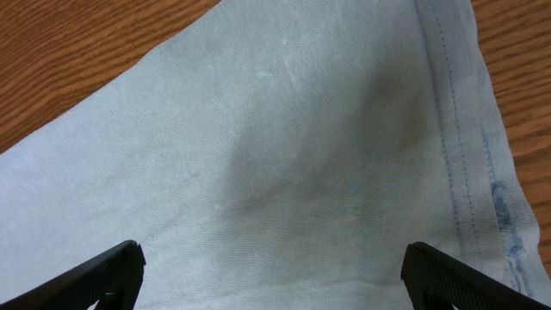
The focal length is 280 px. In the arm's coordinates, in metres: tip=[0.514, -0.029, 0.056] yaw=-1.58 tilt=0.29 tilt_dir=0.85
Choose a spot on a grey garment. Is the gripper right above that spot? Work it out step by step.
Grey garment: pixel (289, 149)
Going straight down, the gripper lands at: (297, 193)
Error right in the image ≈ -0.005 m
Error up in the image ≈ 0.024 m
Image right, in the arm's axes = (cos(yaw), sin(yaw)) = (cos(-1.58), sin(-1.58)) = (-0.009, -1.000)
Image up, in the arm's axes = (-sin(yaw), cos(yaw)) = (1.000, -0.009)
Move = error right × image right + error up × image up = -0.005 × (-0.009, -1.000) + 0.024 × (1.000, -0.009) = (0.024, 0.005) m
New position = tip + move = (0.514, -0.029) + (0.024, 0.005) = (0.538, -0.024) m
Length of the move = √(0.024² + 0.005²) = 0.025 m
Lined up (within 0.02 m)? 0.025 ≥ 0.02, so no
